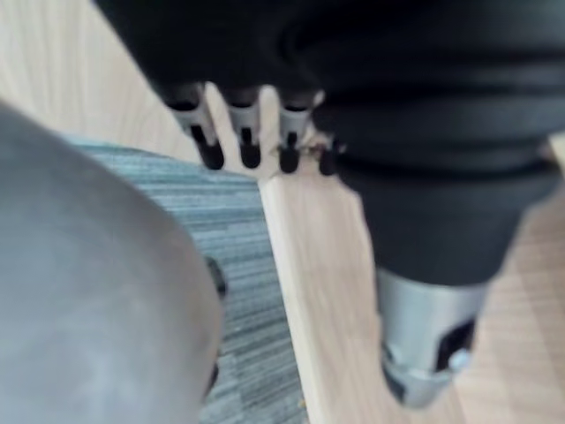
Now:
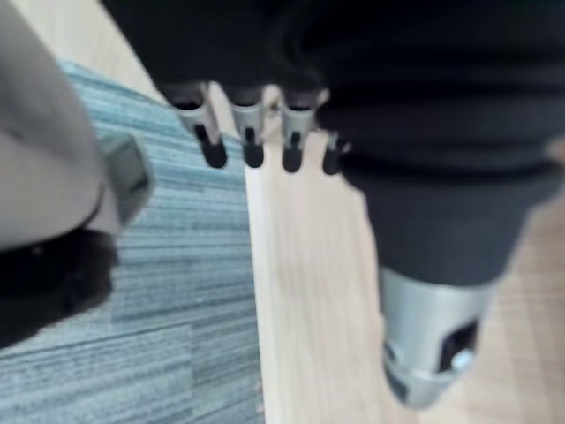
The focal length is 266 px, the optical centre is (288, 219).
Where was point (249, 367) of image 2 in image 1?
[290, 385]
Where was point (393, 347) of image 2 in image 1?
on the gripper
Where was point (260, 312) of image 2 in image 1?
[294, 331]
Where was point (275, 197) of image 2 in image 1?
[293, 224]
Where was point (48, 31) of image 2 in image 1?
[80, 122]
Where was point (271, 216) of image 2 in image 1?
[292, 243]
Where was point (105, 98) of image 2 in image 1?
[133, 162]
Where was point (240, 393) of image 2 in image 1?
[286, 411]
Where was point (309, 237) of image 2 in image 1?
[330, 256]
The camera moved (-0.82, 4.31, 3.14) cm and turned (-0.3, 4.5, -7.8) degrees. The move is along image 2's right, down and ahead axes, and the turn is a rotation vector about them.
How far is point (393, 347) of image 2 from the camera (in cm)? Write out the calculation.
Same point in image 1: it moves with the camera, so can't triangulate
Depth by eye ≈ 5.9 cm
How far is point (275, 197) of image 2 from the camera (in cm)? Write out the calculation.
Same point in image 1: (293, 224)
Lens distortion: small
With the camera's turn undone = (293, 224) rotated by (0.3, -4.5, 7.8) degrees = (272, 222)
Parallax in y = 222 - 197 = 25 px
Pixels from centre = 222 - 219 = 3 px
Depth = (focal length * move down - pixels from centre * move ahead) / parallax = (266 * 4.31 - 3 * 3.14) / 25 = (1146.46 - 9.42) / 25 = 1137.04 / 25 = 45.5 cm
